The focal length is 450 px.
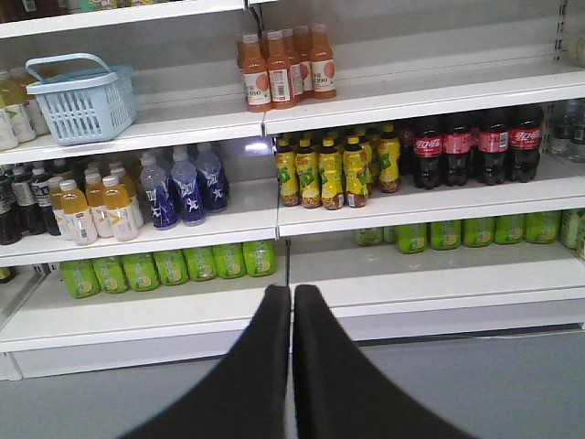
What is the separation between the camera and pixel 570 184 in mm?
1263

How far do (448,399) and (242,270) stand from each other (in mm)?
716

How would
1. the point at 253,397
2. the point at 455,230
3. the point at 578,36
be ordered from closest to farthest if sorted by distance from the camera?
1. the point at 253,397
2. the point at 578,36
3. the point at 455,230

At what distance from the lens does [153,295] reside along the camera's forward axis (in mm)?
1473

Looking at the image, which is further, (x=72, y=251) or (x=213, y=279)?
(x=213, y=279)

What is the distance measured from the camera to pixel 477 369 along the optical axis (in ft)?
4.062

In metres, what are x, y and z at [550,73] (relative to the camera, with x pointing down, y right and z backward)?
(-0.356, 0.696, -1.210)

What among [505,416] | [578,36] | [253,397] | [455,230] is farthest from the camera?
[455,230]

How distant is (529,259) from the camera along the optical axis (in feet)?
4.566

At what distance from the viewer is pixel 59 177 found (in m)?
1.285

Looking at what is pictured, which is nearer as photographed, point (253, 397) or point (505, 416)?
point (253, 397)

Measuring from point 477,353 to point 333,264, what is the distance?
1.624 feet

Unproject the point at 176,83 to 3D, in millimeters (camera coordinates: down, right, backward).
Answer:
(-390, -359, -1437)

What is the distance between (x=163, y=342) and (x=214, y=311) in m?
0.179

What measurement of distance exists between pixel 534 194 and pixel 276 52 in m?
0.794

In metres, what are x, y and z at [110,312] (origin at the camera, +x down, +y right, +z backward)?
(0.332, -0.563, -1.425)

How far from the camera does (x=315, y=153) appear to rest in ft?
4.143

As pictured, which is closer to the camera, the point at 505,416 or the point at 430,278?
the point at 505,416

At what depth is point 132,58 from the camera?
55.41 inches

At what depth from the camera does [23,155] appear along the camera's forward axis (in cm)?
115.9

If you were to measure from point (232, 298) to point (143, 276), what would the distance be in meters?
0.311

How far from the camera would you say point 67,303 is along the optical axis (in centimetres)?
149.9

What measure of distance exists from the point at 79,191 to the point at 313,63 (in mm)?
738
